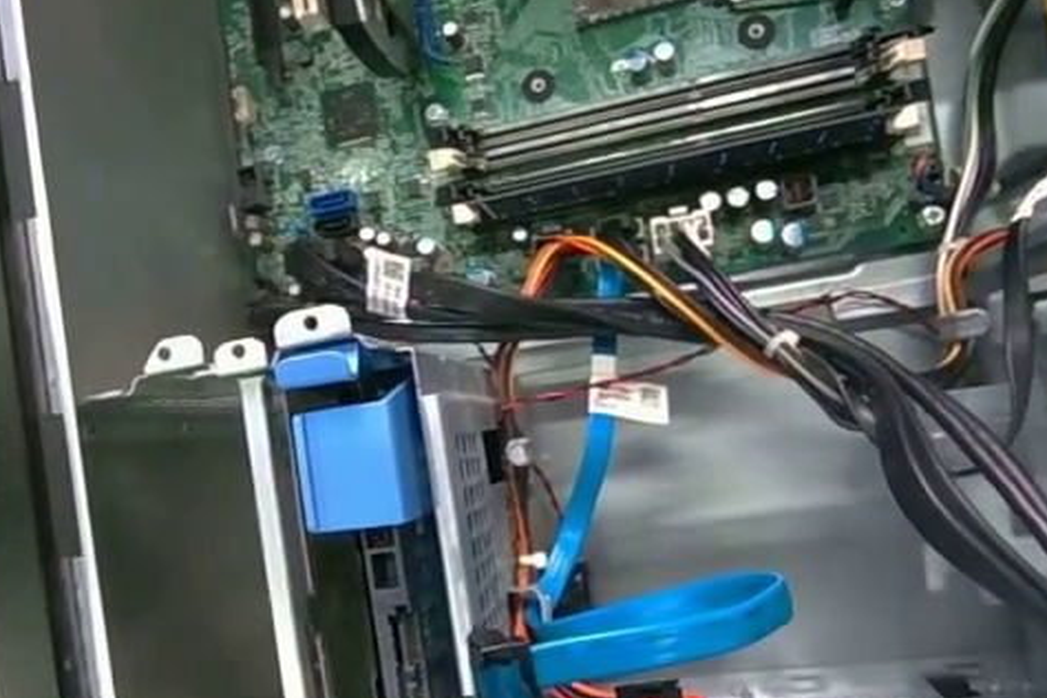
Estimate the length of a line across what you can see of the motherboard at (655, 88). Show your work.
Actual span: about 24.4 cm
Edges: (233, 88), (928, 88)
Span in the image = 928 - 233 = 695 px
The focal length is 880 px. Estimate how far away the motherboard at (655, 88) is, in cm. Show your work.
Depth = focal length * actual span / span in the image = 880 * 24.4 / 695 = 30.9 cm
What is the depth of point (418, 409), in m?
0.199
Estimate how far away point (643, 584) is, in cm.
32.6
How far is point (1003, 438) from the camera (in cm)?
21.5
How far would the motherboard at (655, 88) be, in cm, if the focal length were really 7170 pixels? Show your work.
Depth = focal length * actual span / span in the image = 7170 * 24.4 / 695 = 251.7 cm
